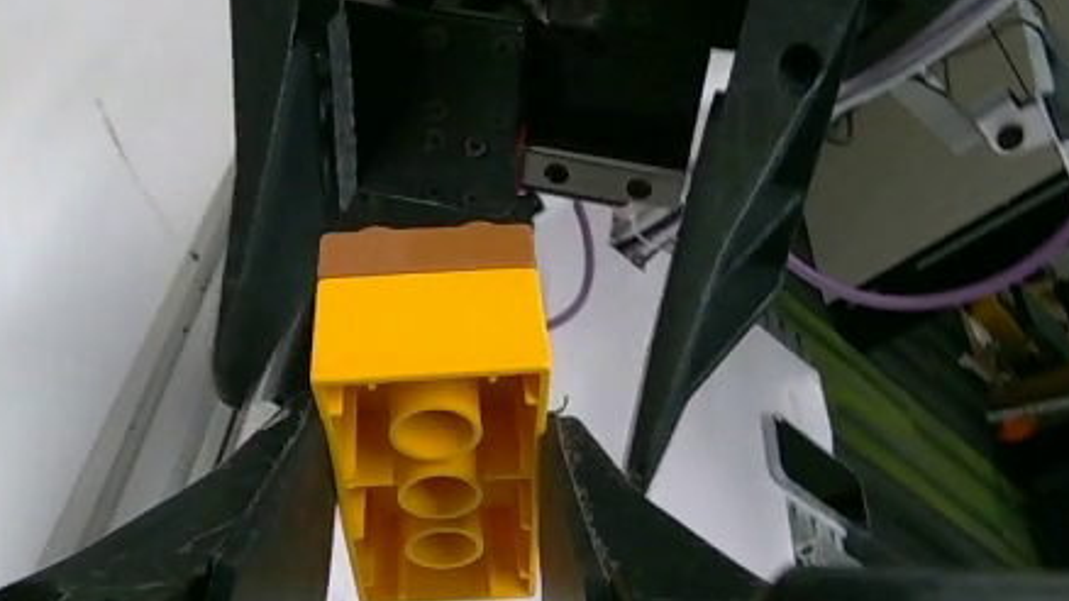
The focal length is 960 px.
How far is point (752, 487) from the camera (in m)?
0.831
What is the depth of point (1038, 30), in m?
0.770
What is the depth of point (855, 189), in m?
3.698
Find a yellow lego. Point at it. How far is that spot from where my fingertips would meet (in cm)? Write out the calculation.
Where the fingertips would meet: at (436, 428), depth ≈ 14.9 cm
Yellow lego: at (430, 323), depth ≈ 13.1 cm
Forward = object depth - fingertip depth = 13.1 - 14.9 = -1.8 cm
Right of the fingertips ≈ 0.0 cm
Down from the fingertips ≈ -1.6 cm
Total distance = sqrt(forward^2 + right^2 + down^2) = sqrt((-1.8)^2 + 0.0^2 + (-1.6)^2) = 2.4 cm
